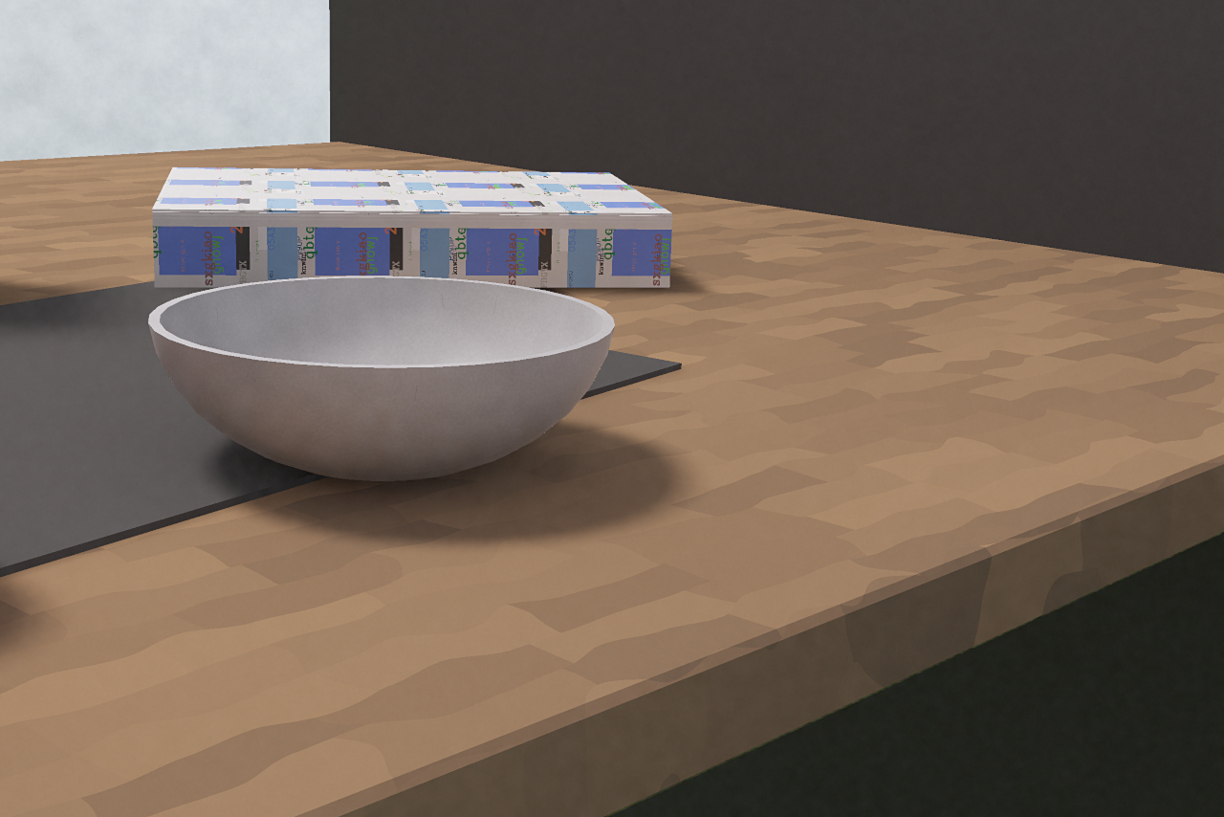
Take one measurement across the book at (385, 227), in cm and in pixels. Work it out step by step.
True size ≈ 22.8 cm
Edges: (153, 227), (671, 227)
Size in pixels = 671 − 153 = 518 px
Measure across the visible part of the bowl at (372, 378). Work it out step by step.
True size ≈ 11.5 cm
Edges: (170, 378), (594, 378)
Size in pixels = 594 − 170 = 424 px
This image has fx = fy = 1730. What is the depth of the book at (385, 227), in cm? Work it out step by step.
Depth = focal length × true size / size in pixels = 1730 × 22.8 / 518 = 76.1 cm
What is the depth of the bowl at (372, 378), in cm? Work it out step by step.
Depth = focal length × true size / size in pixels = 1730 × 11.5 / 424 = 46.9 cm
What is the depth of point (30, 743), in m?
0.322
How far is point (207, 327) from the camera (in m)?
0.526
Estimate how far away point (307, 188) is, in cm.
82.8
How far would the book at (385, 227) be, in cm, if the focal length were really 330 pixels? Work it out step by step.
Depth = focal length × true size / size in pixels = 330 × 22.8 / 518 = 14.5 cm
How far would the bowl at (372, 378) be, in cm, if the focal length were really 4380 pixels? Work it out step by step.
Depth = focal length × true size / size in pixels = 4380 × 11.5 / 424 = 118.8 cm
